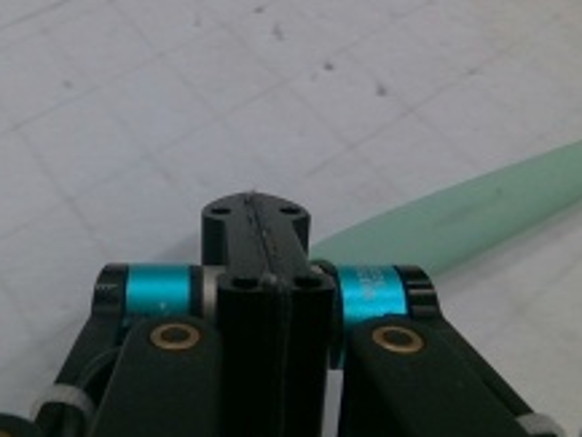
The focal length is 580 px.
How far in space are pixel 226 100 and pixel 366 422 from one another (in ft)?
0.30

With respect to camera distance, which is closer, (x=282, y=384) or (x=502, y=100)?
(x=282, y=384)

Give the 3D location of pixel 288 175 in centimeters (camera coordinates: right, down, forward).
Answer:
(-0.1, -0.9, 12.9)

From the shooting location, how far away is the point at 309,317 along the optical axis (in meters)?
0.07

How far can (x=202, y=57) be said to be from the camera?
0.471 ft

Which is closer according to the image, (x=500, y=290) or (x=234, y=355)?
(x=234, y=355)

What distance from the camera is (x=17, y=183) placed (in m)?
0.12

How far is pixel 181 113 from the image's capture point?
133 millimetres

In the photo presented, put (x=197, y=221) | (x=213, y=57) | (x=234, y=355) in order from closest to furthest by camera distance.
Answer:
(x=234, y=355)
(x=197, y=221)
(x=213, y=57)

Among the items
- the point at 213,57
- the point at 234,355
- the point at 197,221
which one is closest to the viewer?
the point at 234,355

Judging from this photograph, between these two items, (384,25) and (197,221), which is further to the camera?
(384,25)

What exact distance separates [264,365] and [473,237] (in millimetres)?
72

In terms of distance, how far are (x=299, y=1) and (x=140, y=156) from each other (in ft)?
0.22

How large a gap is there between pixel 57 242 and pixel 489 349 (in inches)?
3.38

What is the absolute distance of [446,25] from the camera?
0.16m

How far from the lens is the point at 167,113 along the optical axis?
0.434ft

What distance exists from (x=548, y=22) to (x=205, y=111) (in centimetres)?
10.1

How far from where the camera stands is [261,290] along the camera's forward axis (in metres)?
0.07

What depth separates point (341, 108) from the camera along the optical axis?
142mm

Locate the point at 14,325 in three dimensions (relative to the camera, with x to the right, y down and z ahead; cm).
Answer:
(-5.1, 2.0, 10.1)

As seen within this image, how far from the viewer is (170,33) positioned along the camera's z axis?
146mm

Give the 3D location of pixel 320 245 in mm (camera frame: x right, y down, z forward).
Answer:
(5, 5, 113)
